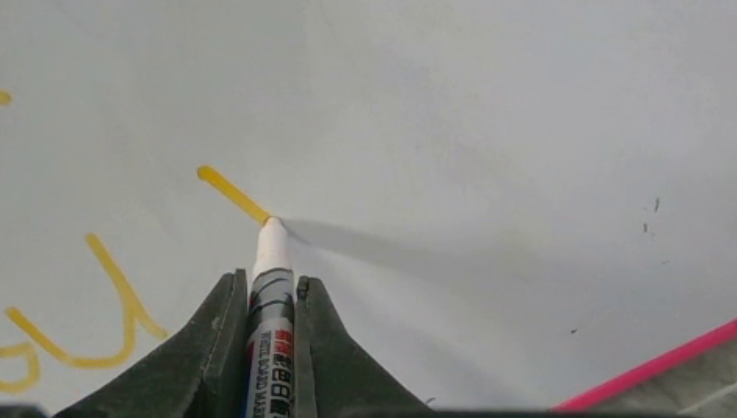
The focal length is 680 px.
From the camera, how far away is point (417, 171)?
189 millimetres

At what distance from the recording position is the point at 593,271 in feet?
0.71

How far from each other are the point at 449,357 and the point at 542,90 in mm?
90

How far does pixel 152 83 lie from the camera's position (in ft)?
0.54

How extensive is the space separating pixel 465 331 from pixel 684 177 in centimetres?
7.8

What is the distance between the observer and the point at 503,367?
0.23 metres

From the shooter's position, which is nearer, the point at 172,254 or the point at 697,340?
the point at 172,254

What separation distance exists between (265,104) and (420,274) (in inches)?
2.78

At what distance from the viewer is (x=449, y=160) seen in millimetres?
189

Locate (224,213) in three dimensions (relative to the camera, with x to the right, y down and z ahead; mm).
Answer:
(-40, 1, 184)

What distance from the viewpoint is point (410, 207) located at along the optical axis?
0.19 metres

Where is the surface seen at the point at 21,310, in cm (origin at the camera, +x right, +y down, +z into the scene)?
(-10.1, 2.9, 18.7)

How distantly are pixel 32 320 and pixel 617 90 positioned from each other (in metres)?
0.18

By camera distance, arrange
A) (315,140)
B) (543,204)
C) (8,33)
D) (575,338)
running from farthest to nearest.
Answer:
(575,338)
(543,204)
(315,140)
(8,33)

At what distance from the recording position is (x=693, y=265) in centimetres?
22.2

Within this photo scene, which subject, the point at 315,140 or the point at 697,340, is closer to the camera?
the point at 315,140

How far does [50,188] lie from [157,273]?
38 millimetres

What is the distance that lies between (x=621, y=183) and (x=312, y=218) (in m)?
0.09

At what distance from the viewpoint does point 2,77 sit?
0.16 m

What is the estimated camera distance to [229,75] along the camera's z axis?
0.17 meters

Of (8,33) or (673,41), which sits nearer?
(8,33)

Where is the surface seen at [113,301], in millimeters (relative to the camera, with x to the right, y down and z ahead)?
(-74, 27, 191)

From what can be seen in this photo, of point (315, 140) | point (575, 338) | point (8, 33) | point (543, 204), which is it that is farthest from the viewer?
point (575, 338)
